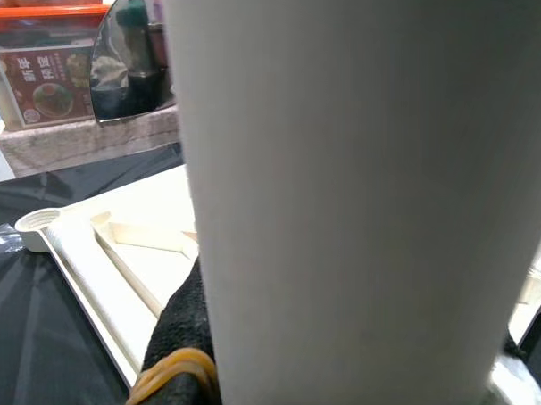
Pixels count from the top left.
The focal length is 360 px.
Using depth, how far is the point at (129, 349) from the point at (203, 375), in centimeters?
It's about 24.2 cm.
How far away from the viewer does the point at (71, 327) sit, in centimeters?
The point at (71, 327) sits about 35.1 cm away.
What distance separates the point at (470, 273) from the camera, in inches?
It's 1.9 in away.
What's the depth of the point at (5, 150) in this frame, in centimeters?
The depth is 91.1 cm.
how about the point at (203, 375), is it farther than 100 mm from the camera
No.
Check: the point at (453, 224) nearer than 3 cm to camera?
No.
